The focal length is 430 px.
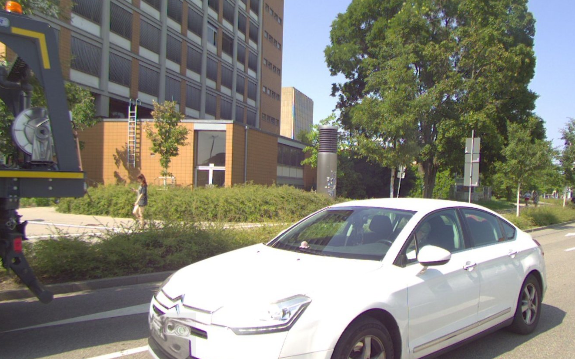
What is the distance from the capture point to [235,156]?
25.6 metres

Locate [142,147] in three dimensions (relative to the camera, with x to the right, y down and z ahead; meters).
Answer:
(-8.94, -1.88, 26.72)

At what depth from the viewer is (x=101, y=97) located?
31369mm

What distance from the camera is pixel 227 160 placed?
2531cm

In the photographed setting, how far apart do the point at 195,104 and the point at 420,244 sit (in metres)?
41.3

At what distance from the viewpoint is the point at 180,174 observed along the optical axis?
26.1 m

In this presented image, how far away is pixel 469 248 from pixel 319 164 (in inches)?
652

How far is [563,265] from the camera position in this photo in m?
9.40

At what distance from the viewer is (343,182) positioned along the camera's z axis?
132 feet

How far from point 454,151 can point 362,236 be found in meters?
29.2

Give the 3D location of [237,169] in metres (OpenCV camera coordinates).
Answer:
(-2.99, -0.54, 25.87)

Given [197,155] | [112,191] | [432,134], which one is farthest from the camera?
[432,134]

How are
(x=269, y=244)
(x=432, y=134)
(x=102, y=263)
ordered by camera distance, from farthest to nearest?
(x=432, y=134) > (x=102, y=263) > (x=269, y=244)

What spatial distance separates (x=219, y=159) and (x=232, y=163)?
14.3 ft

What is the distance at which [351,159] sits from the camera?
137 feet

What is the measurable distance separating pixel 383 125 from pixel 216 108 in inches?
1435

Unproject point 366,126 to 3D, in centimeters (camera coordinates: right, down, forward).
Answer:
(249, -160, 1363)

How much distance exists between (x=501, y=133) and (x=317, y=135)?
13.9 meters

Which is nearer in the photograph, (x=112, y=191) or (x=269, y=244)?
(x=269, y=244)

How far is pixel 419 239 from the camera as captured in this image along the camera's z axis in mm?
4220

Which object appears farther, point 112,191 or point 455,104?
point 455,104

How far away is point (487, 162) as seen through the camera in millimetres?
36205

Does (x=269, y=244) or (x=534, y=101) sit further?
(x=534, y=101)
